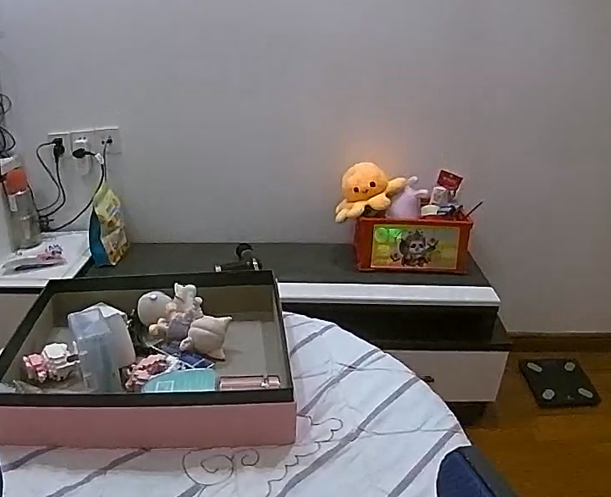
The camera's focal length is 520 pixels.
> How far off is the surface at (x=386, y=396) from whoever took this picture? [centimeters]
~48.7 cm
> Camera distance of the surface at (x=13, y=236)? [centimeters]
~151.1 cm
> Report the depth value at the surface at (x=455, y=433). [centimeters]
~44.4 cm
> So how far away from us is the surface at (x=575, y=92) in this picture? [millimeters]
~1511 mm
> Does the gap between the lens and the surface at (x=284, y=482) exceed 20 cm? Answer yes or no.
yes
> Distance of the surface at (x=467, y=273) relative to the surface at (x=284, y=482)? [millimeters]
~1205 mm
